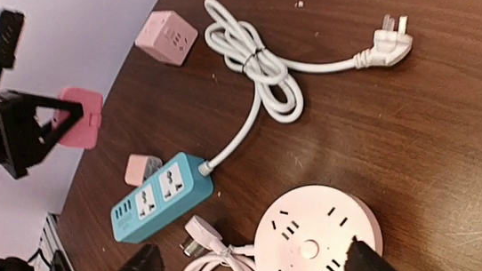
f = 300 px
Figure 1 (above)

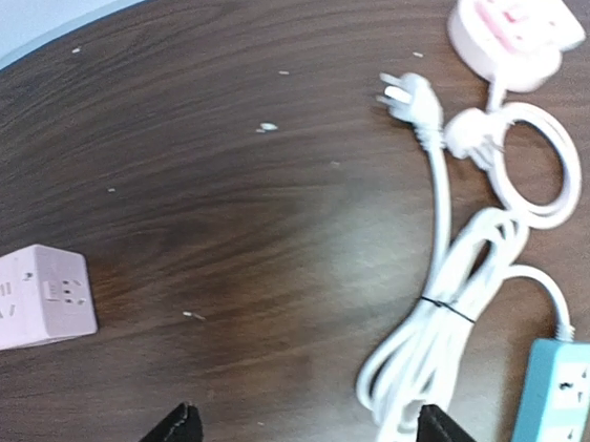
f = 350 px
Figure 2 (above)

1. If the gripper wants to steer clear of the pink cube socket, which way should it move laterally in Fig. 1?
right
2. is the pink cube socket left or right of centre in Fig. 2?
left
